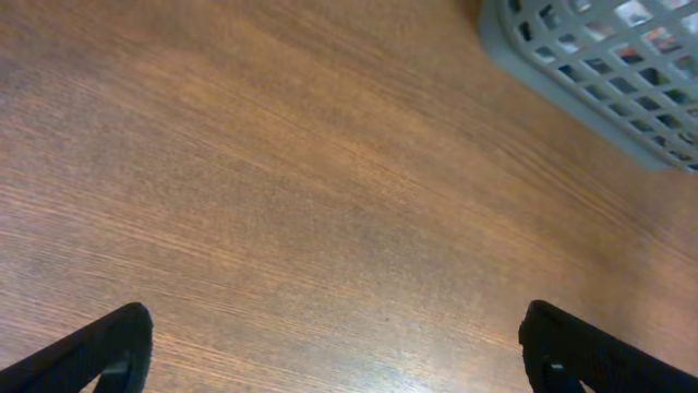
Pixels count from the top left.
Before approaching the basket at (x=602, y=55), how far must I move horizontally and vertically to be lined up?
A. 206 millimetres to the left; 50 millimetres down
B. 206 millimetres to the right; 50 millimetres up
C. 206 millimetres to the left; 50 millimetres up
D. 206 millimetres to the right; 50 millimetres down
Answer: B
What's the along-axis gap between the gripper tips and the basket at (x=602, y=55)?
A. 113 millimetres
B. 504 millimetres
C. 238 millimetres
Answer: C
